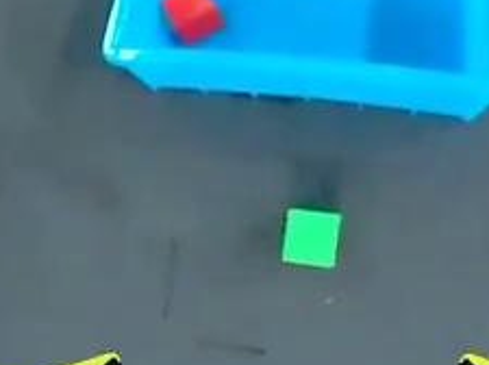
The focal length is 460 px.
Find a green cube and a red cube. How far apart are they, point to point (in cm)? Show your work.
Green cube: at (314, 231), depth ~ 25.7 cm
Red cube: at (192, 11), depth ~ 26.9 cm
Offset in the image plane ~ 15.7 cm
Depth offset = 26.9 - 25.7 = 1.2 cm
Distance = sqrt(offset in the image plane**2 + depth offset**2) = sqrt(15.7**2 + 1.2**2) = 15.7 cm
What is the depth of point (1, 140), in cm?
30.4
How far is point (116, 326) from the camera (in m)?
0.286
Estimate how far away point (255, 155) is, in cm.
29.2
